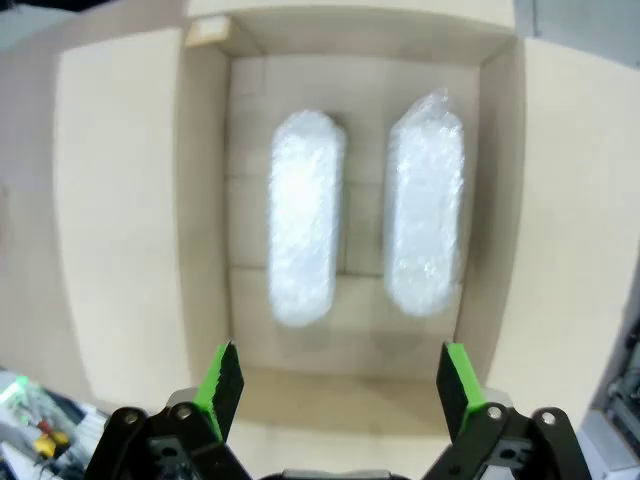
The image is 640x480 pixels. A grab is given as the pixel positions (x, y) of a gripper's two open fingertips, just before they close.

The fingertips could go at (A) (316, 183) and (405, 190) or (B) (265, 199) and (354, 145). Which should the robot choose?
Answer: B

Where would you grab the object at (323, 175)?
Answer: [[265, 217], [351, 223]]

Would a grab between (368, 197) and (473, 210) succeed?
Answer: Yes

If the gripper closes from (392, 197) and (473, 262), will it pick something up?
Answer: No

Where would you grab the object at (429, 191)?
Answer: [[378, 206], [464, 211]]

